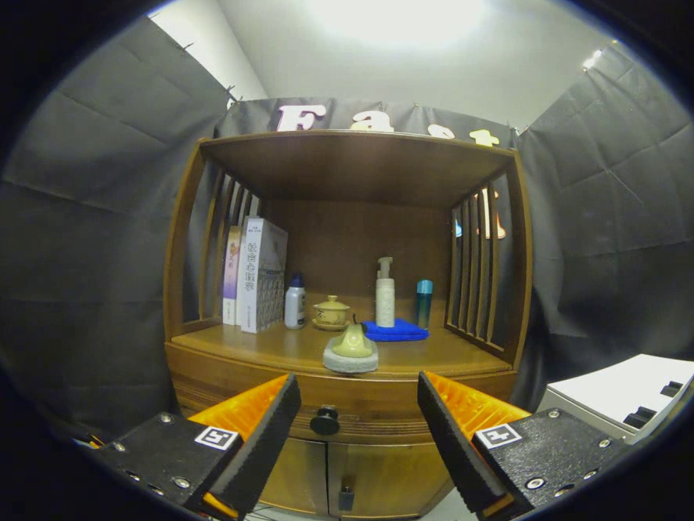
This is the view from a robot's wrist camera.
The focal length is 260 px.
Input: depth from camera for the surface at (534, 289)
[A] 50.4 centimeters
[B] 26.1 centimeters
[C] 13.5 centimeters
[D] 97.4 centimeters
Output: D
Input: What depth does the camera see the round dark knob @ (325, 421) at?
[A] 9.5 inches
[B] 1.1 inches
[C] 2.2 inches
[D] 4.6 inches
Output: A
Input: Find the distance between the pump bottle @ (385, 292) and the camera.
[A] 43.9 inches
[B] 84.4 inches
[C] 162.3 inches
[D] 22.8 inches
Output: D
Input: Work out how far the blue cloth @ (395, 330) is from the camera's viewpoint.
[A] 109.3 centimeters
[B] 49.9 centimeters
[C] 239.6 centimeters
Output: B
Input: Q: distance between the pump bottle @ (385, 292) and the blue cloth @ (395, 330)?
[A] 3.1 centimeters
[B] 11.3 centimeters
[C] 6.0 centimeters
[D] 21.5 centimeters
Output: B
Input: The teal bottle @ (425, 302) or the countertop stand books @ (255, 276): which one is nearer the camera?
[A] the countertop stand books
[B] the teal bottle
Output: A
